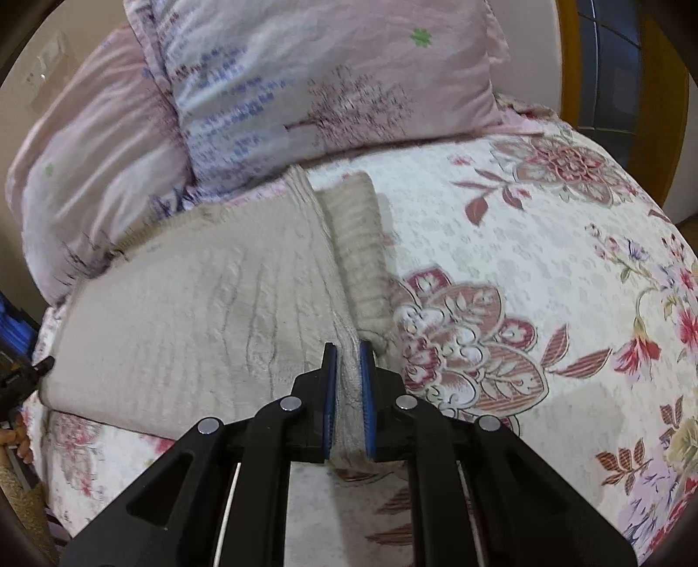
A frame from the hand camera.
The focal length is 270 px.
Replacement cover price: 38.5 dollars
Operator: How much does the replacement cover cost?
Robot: The replacement cover costs 38.5 dollars.
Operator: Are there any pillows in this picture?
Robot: Yes, there are pillows.
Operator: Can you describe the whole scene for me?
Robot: A bed or couch with a white cover printed with red, pink and purple flowers fills most of the view, with patterned pillows resting at the back. A beige knitted-looking cloth lies folded on it, with black gripper jaws around its edge. A hand holding part of another dark device shows at the left edge, and a wooden frame with dark panels stands at the upper right.
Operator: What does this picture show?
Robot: A black gripper is closing on the edge of a folded beige cloth lying on a flower-patterned bed.
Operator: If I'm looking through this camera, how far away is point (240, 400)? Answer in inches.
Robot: Depth: 5.0 in.
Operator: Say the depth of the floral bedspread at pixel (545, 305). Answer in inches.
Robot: The floral bedspread at pixel (545, 305) sits about 5.2 in away.
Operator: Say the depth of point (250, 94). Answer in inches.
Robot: Roughly 8.8 in from the viewpoint.
